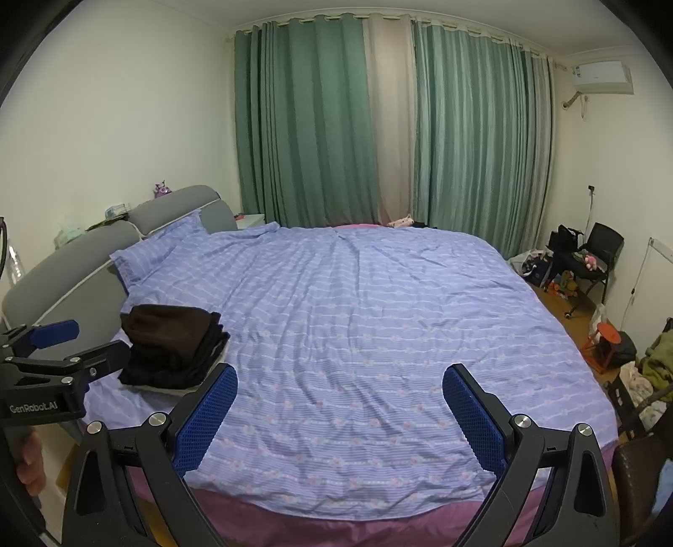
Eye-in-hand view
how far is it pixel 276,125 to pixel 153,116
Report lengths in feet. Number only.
3.9
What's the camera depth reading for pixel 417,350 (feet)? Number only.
2.4
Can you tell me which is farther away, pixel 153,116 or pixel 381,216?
pixel 381,216
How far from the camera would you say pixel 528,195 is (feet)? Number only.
6.8
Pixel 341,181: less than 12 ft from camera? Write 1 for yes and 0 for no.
1
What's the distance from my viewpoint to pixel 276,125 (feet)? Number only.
6.6
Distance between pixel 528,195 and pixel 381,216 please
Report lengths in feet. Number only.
5.5
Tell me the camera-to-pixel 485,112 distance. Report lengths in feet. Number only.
5.7
